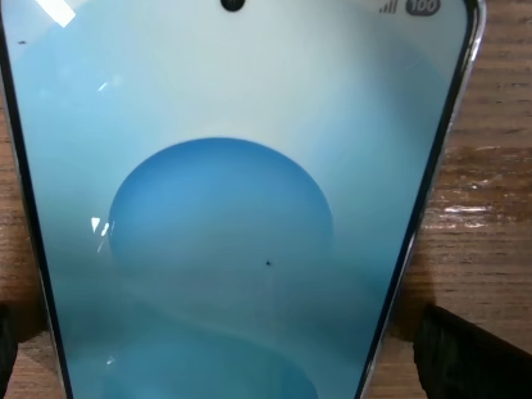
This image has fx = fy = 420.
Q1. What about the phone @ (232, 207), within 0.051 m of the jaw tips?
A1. Yes.

